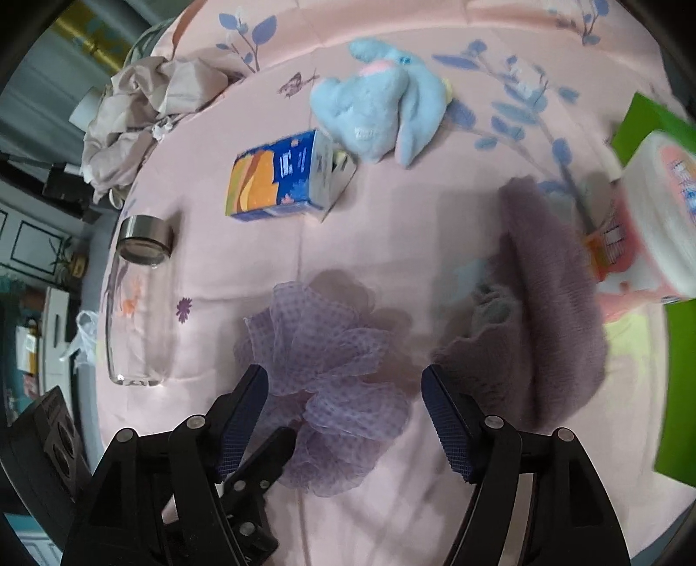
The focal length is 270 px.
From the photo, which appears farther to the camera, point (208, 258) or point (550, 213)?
point (208, 258)

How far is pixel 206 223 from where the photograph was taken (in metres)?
0.234

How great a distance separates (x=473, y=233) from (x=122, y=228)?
0.320 meters

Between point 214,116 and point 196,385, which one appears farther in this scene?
point 214,116

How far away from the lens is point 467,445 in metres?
0.066

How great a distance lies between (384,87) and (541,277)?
0.130 meters

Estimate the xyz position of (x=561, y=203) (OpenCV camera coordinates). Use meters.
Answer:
(0.147, -0.064, 0.131)

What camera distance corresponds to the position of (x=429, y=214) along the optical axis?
0.163m

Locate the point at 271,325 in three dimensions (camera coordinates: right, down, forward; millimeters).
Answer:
(-39, 15, 139)

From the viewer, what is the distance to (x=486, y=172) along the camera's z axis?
155 millimetres

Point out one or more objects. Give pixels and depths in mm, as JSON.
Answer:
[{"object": "mauve towel", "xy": [553, 301], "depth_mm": 102}]

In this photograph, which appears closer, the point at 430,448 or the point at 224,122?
the point at 430,448

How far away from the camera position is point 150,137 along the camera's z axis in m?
0.326

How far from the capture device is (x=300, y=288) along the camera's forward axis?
137 mm

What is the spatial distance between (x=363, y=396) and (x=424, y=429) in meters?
0.048

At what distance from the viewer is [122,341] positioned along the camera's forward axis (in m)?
0.252

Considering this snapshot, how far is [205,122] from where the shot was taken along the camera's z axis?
298mm

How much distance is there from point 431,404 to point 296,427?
0.077 m
